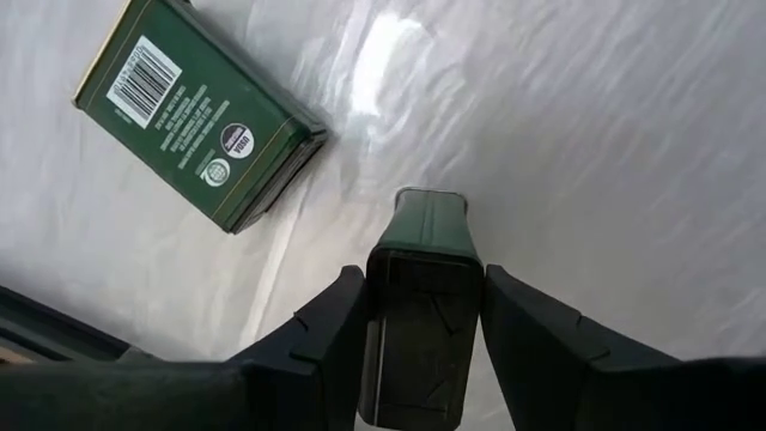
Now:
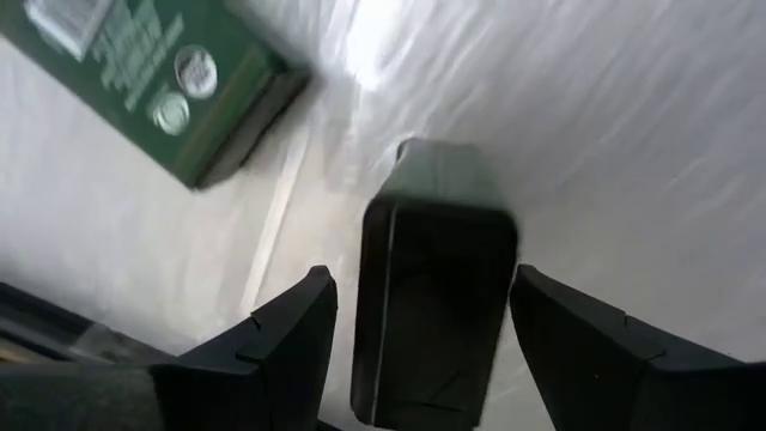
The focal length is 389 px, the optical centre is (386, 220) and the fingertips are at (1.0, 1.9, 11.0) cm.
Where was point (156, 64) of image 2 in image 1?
[205, 134]
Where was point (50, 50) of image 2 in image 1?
[122, 123]
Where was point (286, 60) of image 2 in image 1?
[310, 129]
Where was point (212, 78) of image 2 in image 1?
[250, 145]
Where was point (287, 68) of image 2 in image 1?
[310, 137]
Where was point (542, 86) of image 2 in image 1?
[517, 145]
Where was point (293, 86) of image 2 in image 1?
[313, 147]
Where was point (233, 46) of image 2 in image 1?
[268, 121]
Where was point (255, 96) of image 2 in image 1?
[284, 159]
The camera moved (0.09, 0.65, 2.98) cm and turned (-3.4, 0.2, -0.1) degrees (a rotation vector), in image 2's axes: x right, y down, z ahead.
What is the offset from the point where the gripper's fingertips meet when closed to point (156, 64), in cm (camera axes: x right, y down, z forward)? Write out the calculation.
In image 1: (205, 134)
Lens distortion: small
With the camera's turn undone = (205, 134) rotated by (3.4, -0.2, 0.1) degrees = (201, 109)
Disparity in x = 201 - 156 = 45 px
Pixels from centre = 201 - 386 = -185 px
Depth = (focal length * move right - pixels from centre * move ahead) / disparity = (389 * 0.09 - (-185) * 2.98) / 45 = (35.01 - (-551.3)) / 45 = 586.31 / 45 = 13.0 cm
Right of the camera = (x - centre x) * depth / focal length = (156 - 386) * 13.0 / 389 = -7.7 cm
Down from the camera = (y - centre y) * depth / focal length = (64 - 220) * 13.0 / 389 = -5.2 cm
Offset = (right, down, depth) - fingertips = (-7.7, -5.2, 13.0) - (1.0, 1.9, 11.0) = (-8.7, -7.1, 2.0) cm
Is that point where the fingertips would close? no
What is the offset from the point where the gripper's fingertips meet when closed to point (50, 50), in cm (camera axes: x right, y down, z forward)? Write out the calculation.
In image 1: (122, 123)
Lens distortion: small
With the camera's turn undone = (122, 123) rotated by (3.4, -0.2, 0.1) degrees = (116, 97)
Disparity in x = 116 - 50 = 66 px
Pixels from centre = 116 - 386 = -270 px
Depth = (focal length * move right - pixels from centre * move ahead) / disparity = (389 * 0.09 - (-270) * 2.98) / 66 = (35.01 - (-804.6)) / 66 = 839.61 / 66 = 12.7 cm
Right of the camera = (x - centre x) * depth / focal length = (50 - 386) * 12.7 / 389 = -11.0 cm
Down from the camera = (y - centre y) * depth / focal length = (50 - 220) * 12.7 / 389 = -5.6 cm
Offset = (right, down, depth) - fingertips = (-11.0, -5.6, 12.7) - (1.0, 1.9, 11.0) = (-12.0, -7.5, 1.7) cm
Is that point where the fingertips would close? no
